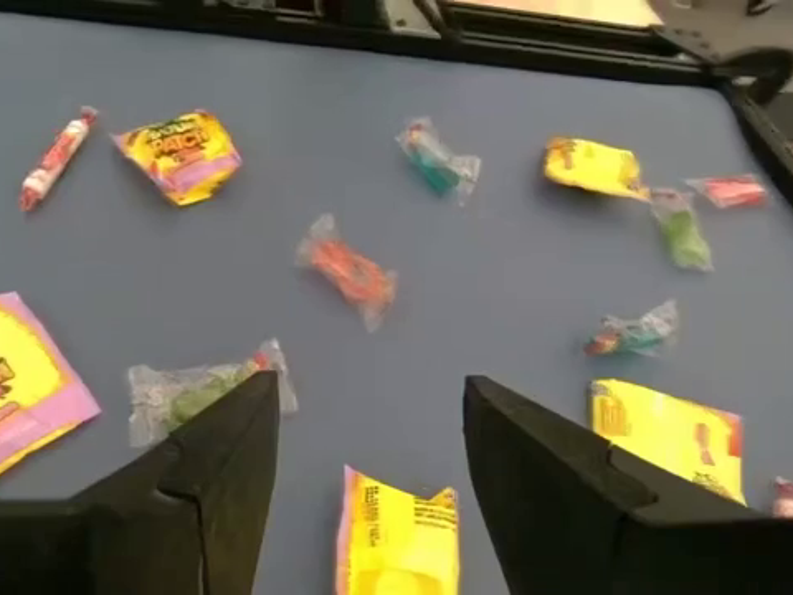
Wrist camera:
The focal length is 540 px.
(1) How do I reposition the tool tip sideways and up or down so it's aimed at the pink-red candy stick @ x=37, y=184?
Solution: Left: 0.180 metres; up: 0.010 metres
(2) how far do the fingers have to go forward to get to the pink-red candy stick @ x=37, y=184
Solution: Around 0.220 metres
